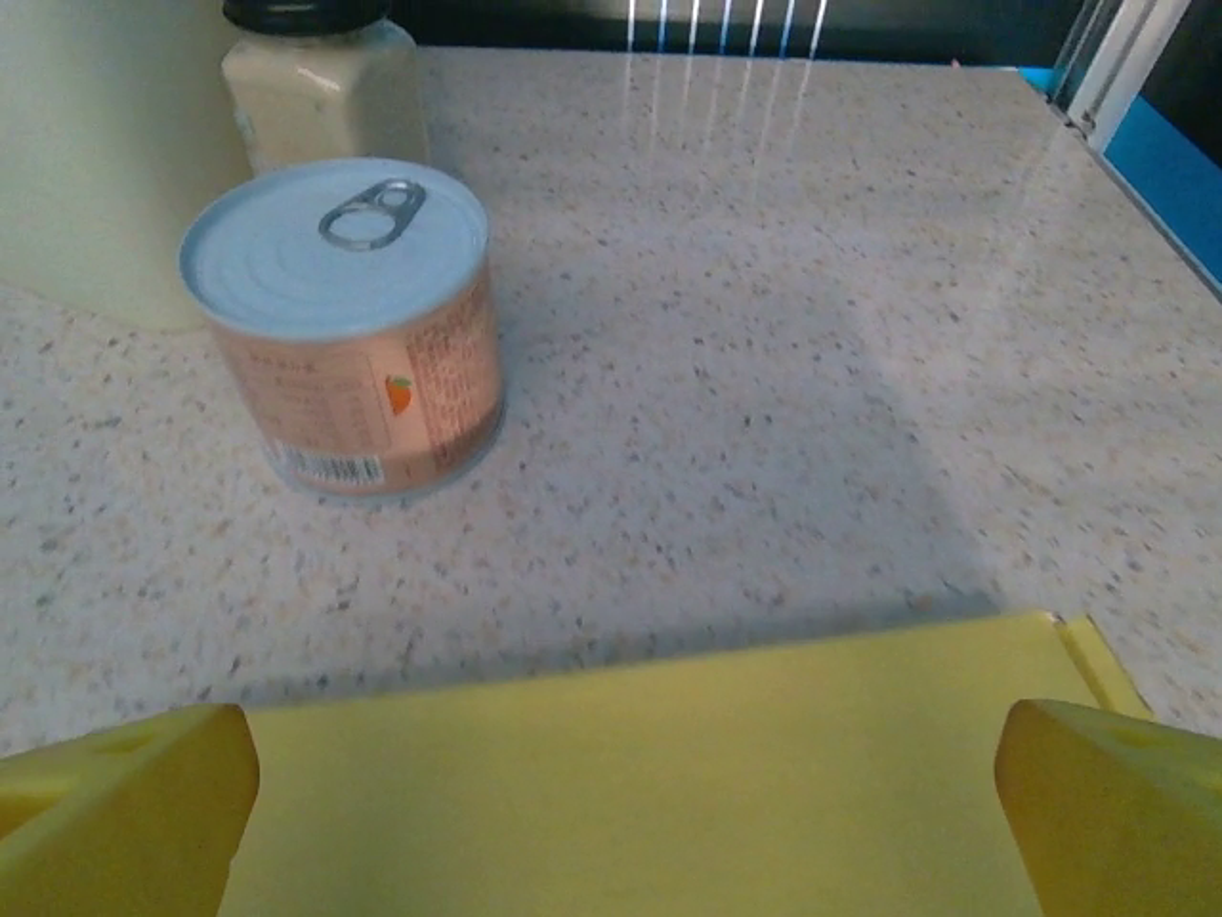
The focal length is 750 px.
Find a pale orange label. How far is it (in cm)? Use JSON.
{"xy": [340, 402], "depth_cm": 17.8}
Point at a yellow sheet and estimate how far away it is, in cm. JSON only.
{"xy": [648, 765], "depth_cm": 13.7}
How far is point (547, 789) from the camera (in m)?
0.133
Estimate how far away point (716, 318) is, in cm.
27.0
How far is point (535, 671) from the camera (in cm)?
18.1
